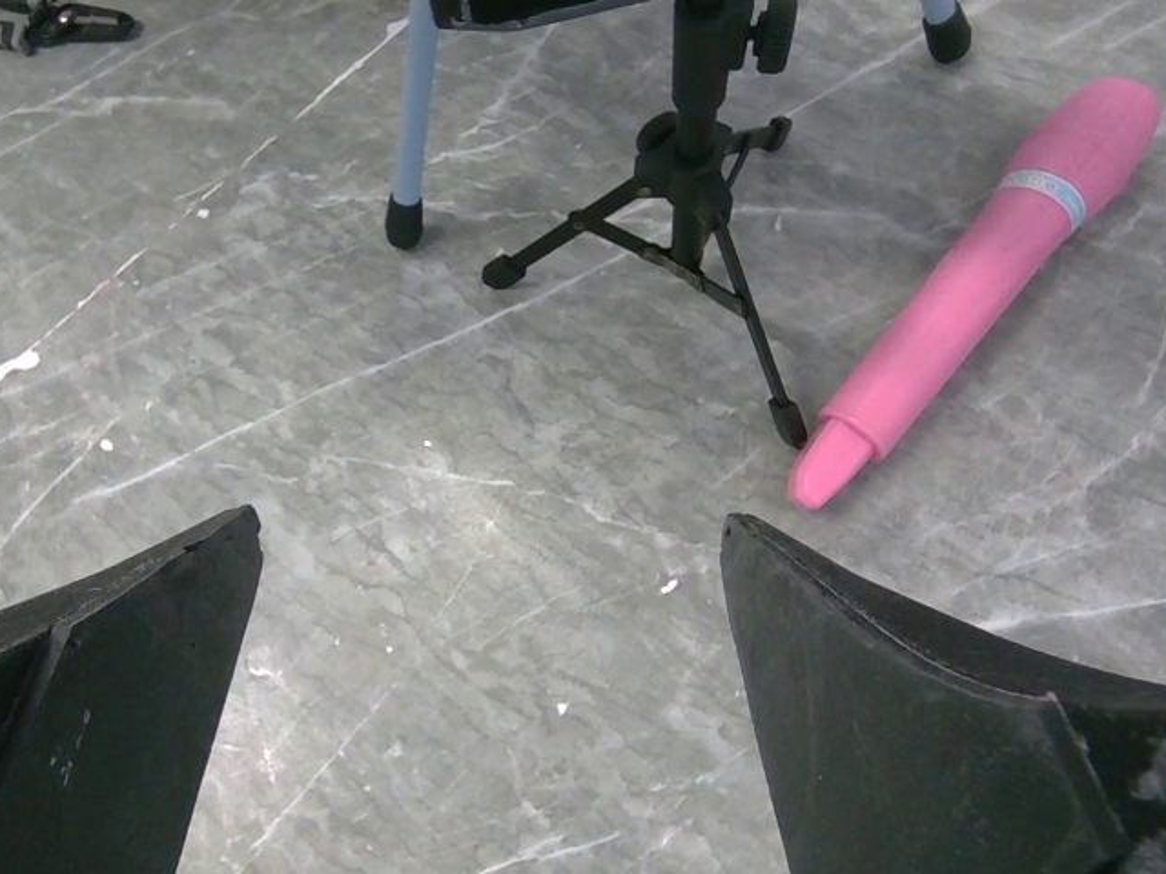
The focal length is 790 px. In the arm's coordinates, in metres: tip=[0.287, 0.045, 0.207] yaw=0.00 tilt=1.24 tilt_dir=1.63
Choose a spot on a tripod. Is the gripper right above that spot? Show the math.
Tripod: pixel (685, 144)
Spot straight below the gripper: (577, 647)
Error right in the image: about 0.052 m
Error up in the image: about 0.168 m
Image right, in the arm's axes = (cos(yaw), sin(yaw)) = (cos(0.00), sin(0.00)) = (1.000, 0.000)
Image up, in the arm's axes = (-sin(yaw), cos(yaw)) = (0.000, 1.000)
Move = error right * image right + error up * image up = 0.052 * (1.000, 0.000) + 0.168 * (0.000, 1.000) = (0.052, 0.168) m
New position = tip + move = (0.287, 0.045) + (0.052, 0.168) = (0.339, 0.213) m
Length of the move = sqrt(0.052^2 + 0.168^2) = 0.176 m
Lined up (within 0.02 m)? 0.176 >= 0.02, so no
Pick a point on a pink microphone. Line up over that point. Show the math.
Pink microphone: pixel (1077, 159)
Spot straight below the gripper: (577, 647)
Error right in the image: about 0.220 m
Error up in the image: about 0.193 m
Image right, in the arm's axes = (cos(yaw), sin(yaw)) = (cos(0.00), sin(0.00)) = (1.000, 0.000)
Image up, in the arm's axes = (-sin(yaw), cos(yaw)) = (0.000, 1.000)
Move = error right * image right + error up * image up = 0.220 * (1.000, 0.000) + 0.193 * (0.000, 1.000) = (0.220, 0.193) m
New position = tip + move = (0.287, 0.045) + (0.220, 0.193) = (0.507, 0.238) m
Length of the move = sqrt(0.220^2 + 0.193^2) = 0.293 m
Lined up to begin with (within 0.02 m)? 0.293 >= 0.02, so no
